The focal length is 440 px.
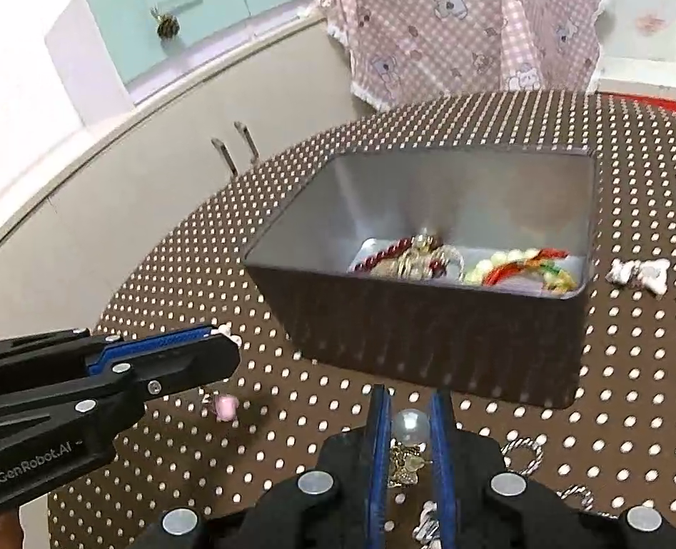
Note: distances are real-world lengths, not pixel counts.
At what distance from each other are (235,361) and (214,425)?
2.64 inches

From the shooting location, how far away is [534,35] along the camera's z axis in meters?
0.785

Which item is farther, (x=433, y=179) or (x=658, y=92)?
(x=658, y=92)

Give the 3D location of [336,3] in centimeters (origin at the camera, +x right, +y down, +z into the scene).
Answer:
(-2.8, -68.4, 96.9)

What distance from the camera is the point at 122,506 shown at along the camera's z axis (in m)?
0.191

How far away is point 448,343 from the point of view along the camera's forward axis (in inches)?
6.26

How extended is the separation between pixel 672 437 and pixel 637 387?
0.092ft

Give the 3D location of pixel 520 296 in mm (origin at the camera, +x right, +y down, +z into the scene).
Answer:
(55, 7, 125)

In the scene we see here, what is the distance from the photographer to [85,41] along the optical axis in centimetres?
73.2

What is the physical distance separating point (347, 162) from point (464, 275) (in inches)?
3.53

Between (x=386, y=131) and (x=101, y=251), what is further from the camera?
(x=101, y=251)

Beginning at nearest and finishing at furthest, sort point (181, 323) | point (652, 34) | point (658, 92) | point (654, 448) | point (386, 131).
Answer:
1. point (654, 448)
2. point (181, 323)
3. point (386, 131)
4. point (658, 92)
5. point (652, 34)

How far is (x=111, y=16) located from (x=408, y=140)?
730 millimetres

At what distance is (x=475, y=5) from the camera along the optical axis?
2.640 feet

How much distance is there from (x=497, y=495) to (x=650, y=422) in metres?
0.120

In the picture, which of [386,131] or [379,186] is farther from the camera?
[386,131]

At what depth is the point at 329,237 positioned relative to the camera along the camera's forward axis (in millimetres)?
246

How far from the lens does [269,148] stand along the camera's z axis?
0.961 m

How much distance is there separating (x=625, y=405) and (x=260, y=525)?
15.3 cm

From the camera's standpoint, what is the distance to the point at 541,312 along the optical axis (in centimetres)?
12.5

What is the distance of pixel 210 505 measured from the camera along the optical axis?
179mm

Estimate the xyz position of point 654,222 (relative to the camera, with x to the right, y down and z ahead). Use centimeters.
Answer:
(18.3, -3.3, 21.0)

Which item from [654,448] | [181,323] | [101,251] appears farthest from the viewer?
[101,251]
